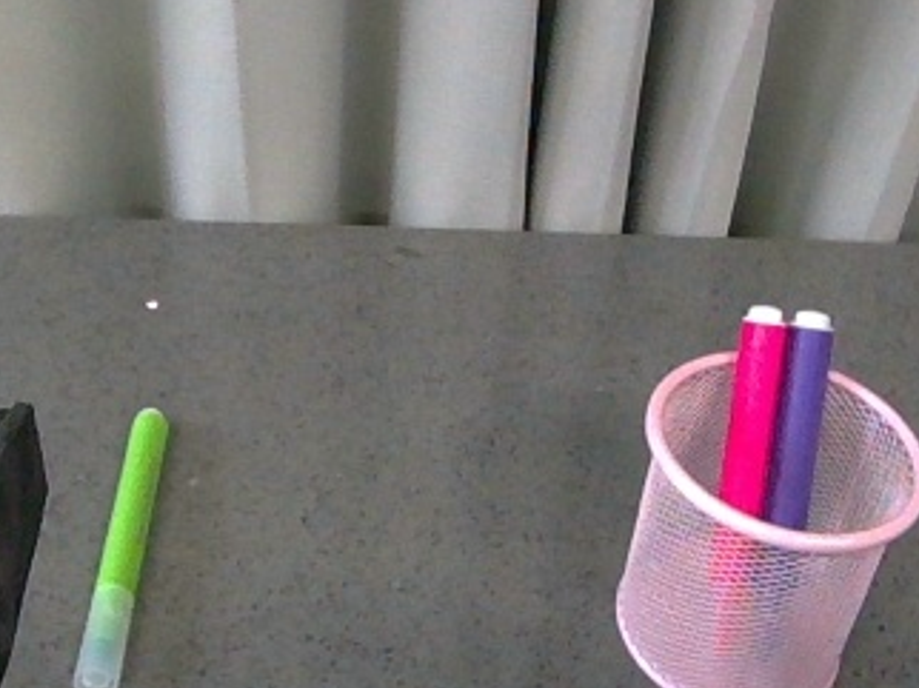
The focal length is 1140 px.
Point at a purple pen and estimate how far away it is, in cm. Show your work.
Pixel: (809, 341)
Edges: (785, 526), (814, 312)
Apparent size = √((814 - 785)² + (526 - 312)²) = 216 px
True size ≈ 6.9 cm
Depth = focal length × true size / apparent size = 1140 × 6.9 / 216 = 36.4 cm
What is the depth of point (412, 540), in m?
0.460
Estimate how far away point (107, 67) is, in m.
0.648
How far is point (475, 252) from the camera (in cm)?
65.2
